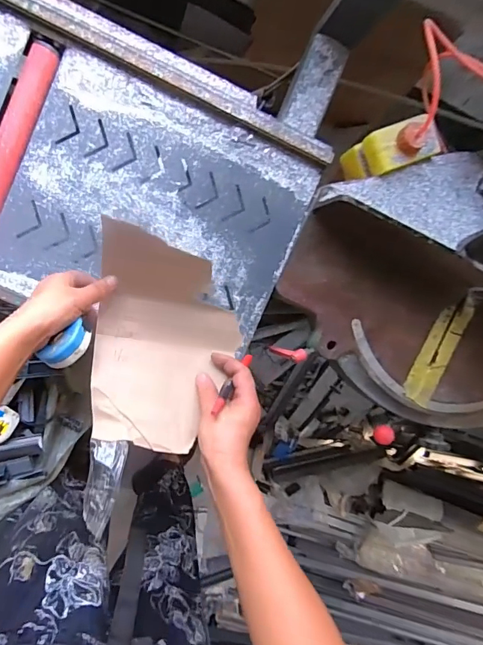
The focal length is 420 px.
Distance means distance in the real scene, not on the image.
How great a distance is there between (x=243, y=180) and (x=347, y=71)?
688 mm

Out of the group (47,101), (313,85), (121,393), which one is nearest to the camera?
(121,393)

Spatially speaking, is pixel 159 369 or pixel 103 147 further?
pixel 103 147

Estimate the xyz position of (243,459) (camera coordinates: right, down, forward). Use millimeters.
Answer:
(-4, 145, 445)

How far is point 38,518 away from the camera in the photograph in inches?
21.35

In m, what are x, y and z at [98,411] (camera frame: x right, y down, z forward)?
(-0.168, 0.103, 0.457)

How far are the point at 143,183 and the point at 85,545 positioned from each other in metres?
0.511

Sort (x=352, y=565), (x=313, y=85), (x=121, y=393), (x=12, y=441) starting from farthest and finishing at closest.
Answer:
(x=352, y=565) > (x=313, y=85) > (x=12, y=441) > (x=121, y=393)

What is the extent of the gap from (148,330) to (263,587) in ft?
0.978

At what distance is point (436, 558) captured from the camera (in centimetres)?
159.9

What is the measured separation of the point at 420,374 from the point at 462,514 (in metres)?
1.089

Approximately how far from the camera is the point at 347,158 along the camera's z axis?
74.2 centimetres

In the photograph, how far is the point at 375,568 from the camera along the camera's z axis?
1.506m

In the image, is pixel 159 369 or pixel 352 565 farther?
pixel 352 565

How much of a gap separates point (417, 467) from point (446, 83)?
3.631 feet

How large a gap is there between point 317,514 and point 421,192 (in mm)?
1116

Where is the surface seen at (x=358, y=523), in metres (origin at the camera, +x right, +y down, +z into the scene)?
(0.373, 0.687, 1.505)

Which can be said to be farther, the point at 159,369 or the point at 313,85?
the point at 313,85

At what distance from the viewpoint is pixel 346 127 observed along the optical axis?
1305mm

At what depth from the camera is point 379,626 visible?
1527 millimetres

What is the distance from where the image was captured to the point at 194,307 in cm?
52.2

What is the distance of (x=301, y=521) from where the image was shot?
1432 mm

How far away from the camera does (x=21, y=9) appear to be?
52.7cm
